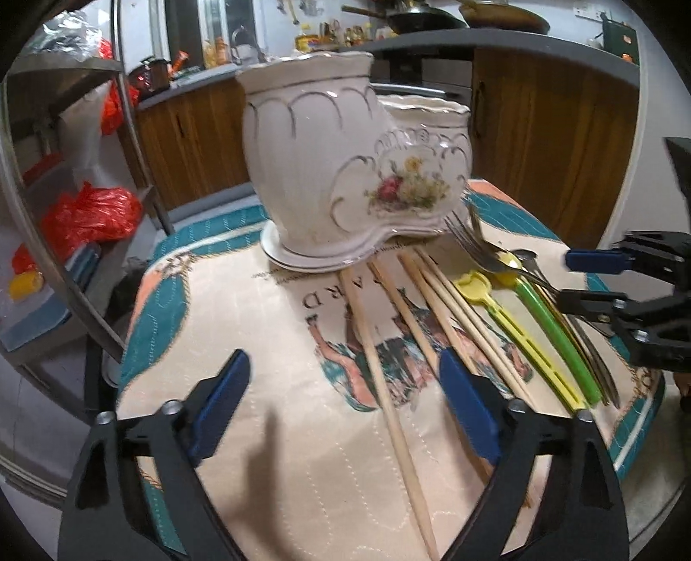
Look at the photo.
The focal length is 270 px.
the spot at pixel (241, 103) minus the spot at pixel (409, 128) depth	96 centimeters
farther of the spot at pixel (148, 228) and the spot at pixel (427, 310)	the spot at pixel (148, 228)
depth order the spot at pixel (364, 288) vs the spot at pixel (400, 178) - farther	the spot at pixel (364, 288)
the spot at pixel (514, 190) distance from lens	49 centimeters
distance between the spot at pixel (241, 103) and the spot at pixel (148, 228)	89 centimeters
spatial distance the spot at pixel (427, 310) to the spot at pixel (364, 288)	5 centimeters
